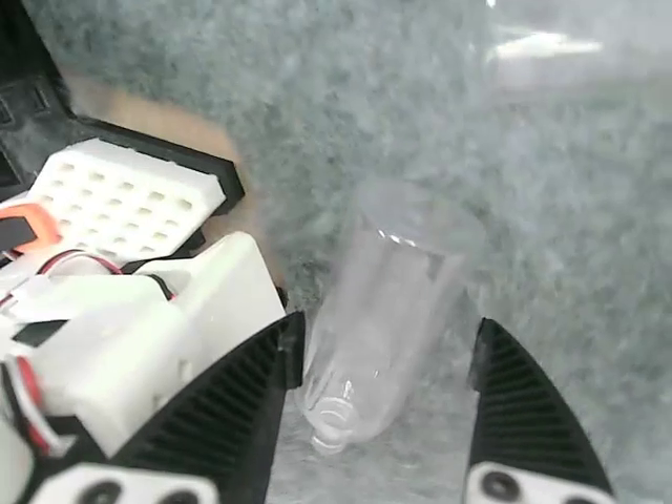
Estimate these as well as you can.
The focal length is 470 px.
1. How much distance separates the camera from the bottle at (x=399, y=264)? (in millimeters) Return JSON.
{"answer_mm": 173}
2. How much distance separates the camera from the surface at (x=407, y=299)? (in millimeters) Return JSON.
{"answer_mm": 178}
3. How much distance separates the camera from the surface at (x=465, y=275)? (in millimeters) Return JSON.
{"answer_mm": 173}
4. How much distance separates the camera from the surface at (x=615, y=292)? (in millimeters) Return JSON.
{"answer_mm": 166}
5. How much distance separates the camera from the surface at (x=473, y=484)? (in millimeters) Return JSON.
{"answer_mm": 77}
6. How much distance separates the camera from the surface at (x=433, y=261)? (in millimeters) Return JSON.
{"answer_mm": 170}
